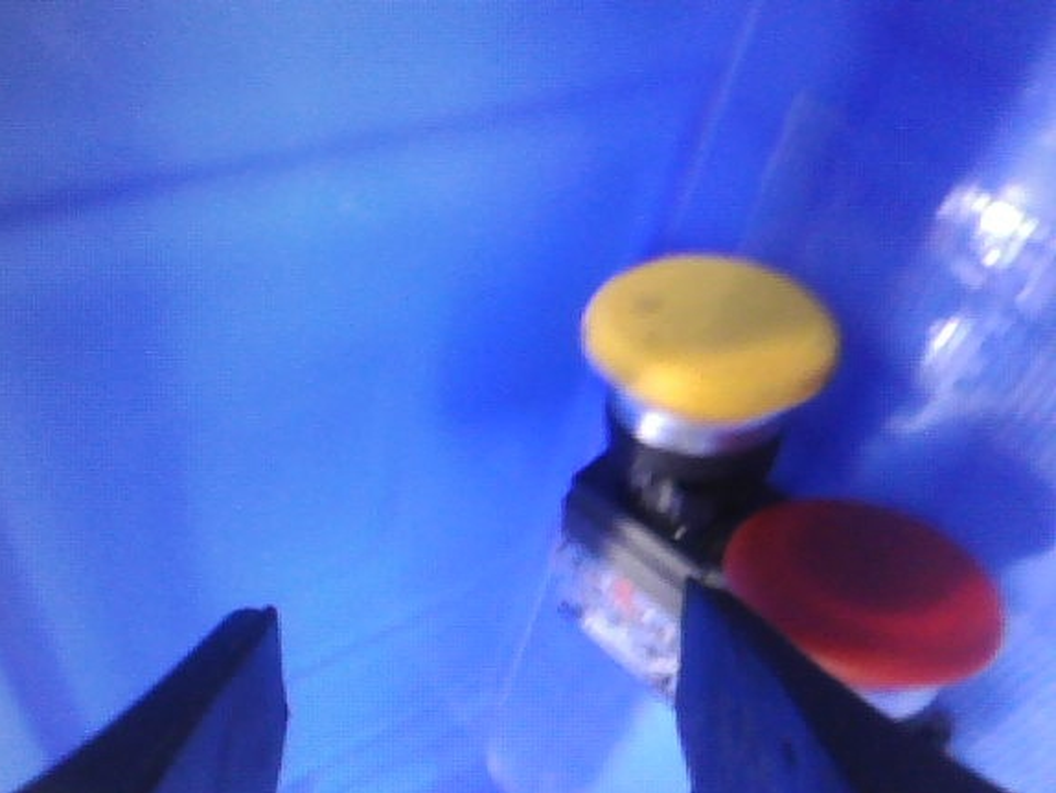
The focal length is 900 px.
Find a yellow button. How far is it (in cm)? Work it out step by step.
Location: (711, 339)
Endpoints: (584, 339), (837, 339)
Span in the image = 837 - 584 = 253 px
Real span ≈ 3.7 cm
Distance = focal length · real span / span in the image = 900 · 3.7 / 253 = 13.2 cm
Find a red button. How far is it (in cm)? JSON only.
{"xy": [874, 593], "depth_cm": 12.9}
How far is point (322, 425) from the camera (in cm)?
15.2
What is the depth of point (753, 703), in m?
0.090
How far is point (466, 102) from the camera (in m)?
0.122
